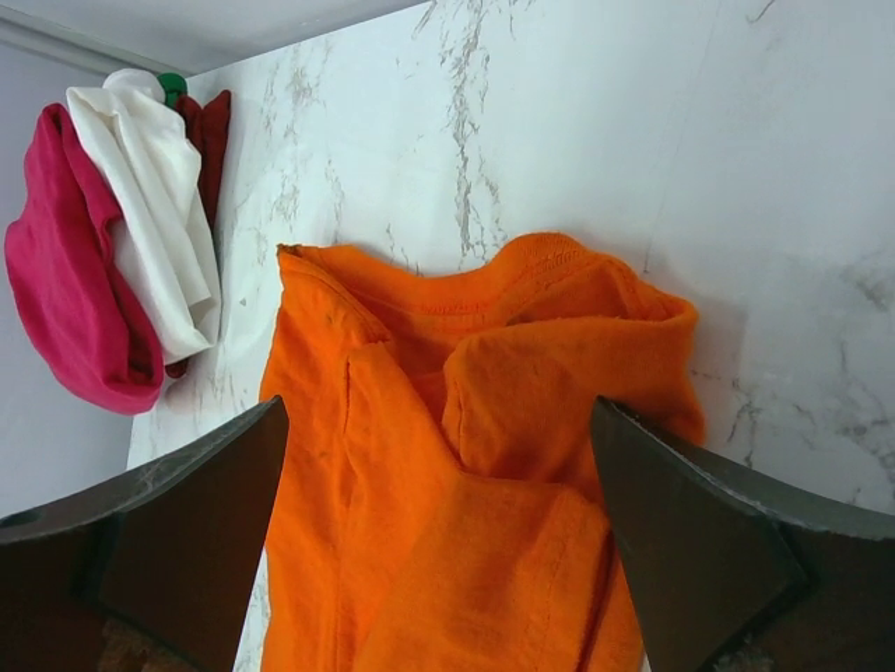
- the orange cloth at (439, 539) distance from lens: 16.2 cm
